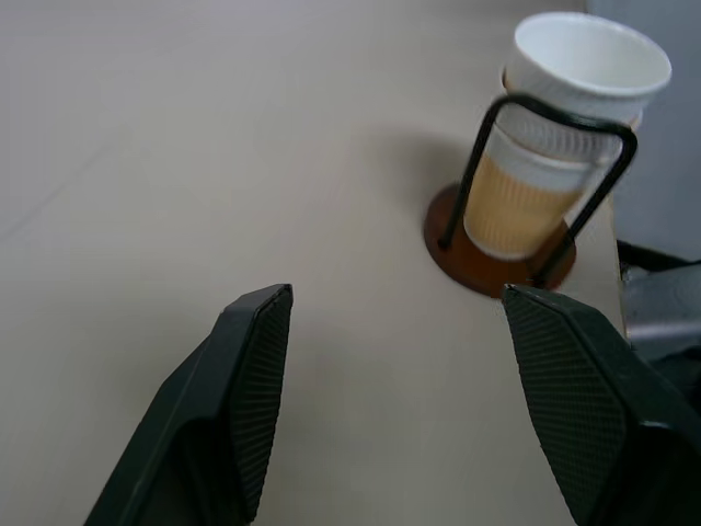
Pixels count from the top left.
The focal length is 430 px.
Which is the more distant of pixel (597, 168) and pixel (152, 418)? pixel (597, 168)
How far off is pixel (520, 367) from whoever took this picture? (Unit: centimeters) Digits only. 10
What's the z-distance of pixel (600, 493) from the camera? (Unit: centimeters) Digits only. 6
